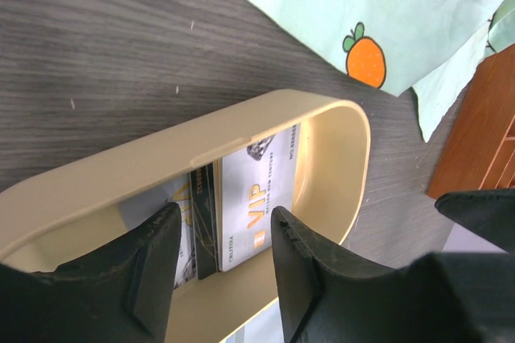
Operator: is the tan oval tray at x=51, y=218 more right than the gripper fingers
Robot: No.
